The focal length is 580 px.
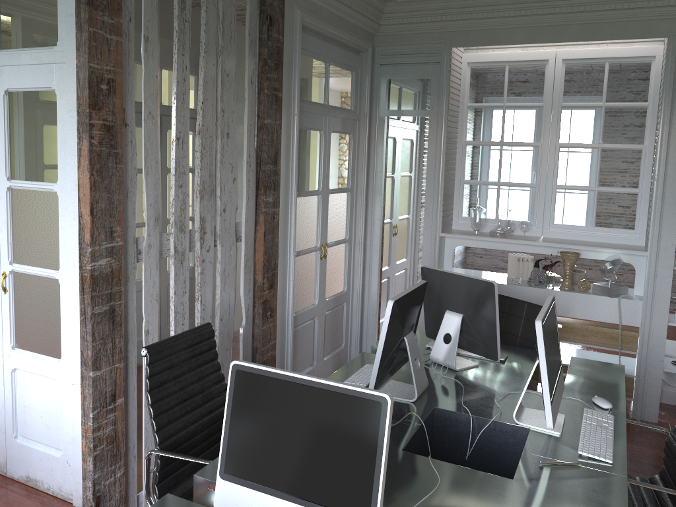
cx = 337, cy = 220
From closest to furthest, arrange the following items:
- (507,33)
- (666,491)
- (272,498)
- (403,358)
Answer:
(272,498) < (666,491) < (403,358) < (507,33)

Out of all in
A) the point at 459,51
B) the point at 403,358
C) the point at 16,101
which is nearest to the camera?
the point at 403,358

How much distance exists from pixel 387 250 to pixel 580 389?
299 centimetres

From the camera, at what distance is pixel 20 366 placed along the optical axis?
9.99 feet

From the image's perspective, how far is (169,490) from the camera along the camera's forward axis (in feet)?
7.60

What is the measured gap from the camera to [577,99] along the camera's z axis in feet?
14.8

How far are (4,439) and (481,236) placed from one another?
11.2 ft

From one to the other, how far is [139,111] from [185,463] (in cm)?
304

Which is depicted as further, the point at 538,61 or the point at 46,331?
the point at 538,61

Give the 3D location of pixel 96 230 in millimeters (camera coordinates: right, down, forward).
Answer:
(-983, 38, 2381)

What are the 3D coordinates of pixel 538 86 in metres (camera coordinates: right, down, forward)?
(1.58, -1.06, 4.62)

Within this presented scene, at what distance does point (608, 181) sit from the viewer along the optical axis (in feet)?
14.6

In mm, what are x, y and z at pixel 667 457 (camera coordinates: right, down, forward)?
(1397, 1001, 2476)

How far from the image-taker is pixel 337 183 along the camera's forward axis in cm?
453

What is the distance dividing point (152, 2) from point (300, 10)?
1269 mm

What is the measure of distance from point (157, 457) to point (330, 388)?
1125 millimetres

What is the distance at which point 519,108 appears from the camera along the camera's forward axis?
470cm

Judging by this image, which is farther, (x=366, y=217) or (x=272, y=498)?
(x=366, y=217)

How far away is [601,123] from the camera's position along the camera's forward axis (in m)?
4.45

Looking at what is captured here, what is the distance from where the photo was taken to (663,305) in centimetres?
405

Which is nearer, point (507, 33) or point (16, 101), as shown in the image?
point (16, 101)

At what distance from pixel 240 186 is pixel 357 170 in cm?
149

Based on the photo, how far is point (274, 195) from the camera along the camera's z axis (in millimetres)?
3590
